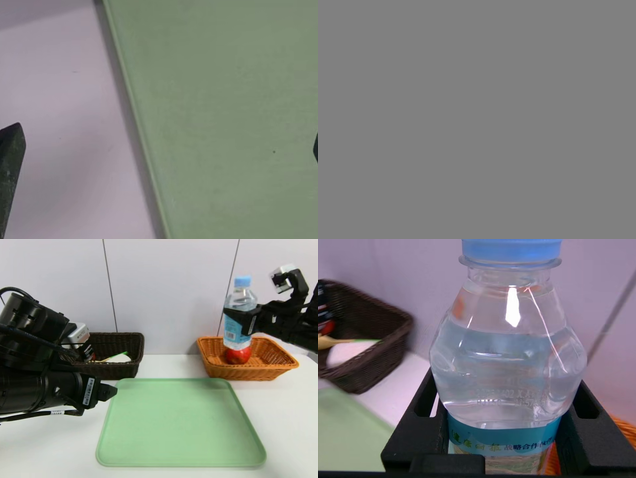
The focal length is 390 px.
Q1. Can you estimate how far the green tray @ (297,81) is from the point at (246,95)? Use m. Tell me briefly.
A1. Looks like 0.038m.

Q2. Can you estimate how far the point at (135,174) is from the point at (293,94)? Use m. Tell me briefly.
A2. approx 0.125m

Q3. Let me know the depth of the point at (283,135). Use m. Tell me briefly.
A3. Approximately 0.278m.

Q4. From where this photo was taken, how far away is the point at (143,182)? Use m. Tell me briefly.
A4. Around 0.268m.

